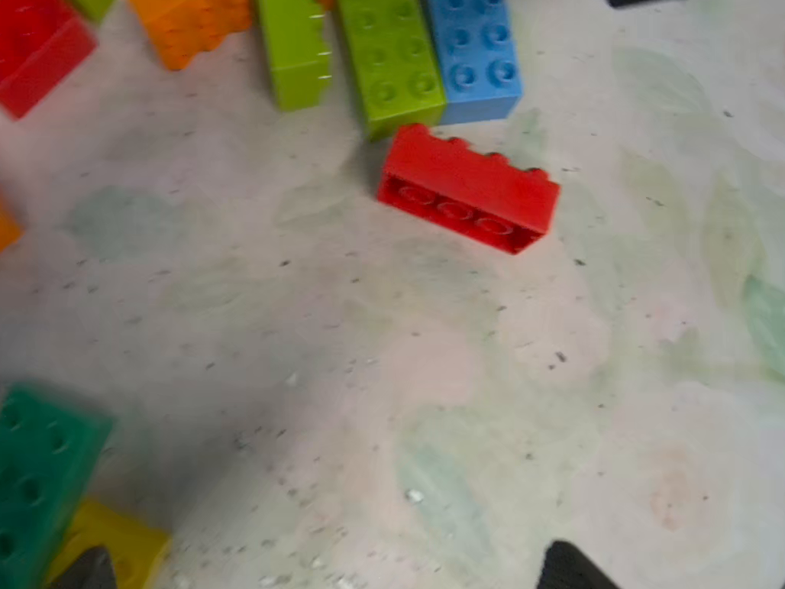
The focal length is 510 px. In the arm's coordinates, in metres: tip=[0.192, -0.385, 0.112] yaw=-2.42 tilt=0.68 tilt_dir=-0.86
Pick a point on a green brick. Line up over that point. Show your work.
Green brick: pixel (392, 57)
Spot straight below the gripper: (325, 459)
Gap right in the image ~ 0.027 m
Gap up in the image ~ 0.147 m
Image right, in the arm's axes = (cos(yaw), sin(yaw)) = (cos(-2.42), sin(-2.42)) = (-0.751, -0.661)
Image up, in the arm's axes = (-sin(yaw), cos(yaw)) = (0.661, -0.751)
Move = gap right * image right + gap up * image up = 0.027 * (-0.751, -0.661) + 0.147 * (0.661, -0.751) = (0.077, -0.128) m
New position = tip + move = (0.192, -0.385) + (0.077, -0.128) = (0.269, -0.513) m
Length of the move = sqrt(0.077**2 + (-0.128)**2) = 0.149 m
Lined up before the move (within 0.02 m)? 0.149 >= 0.02, so no
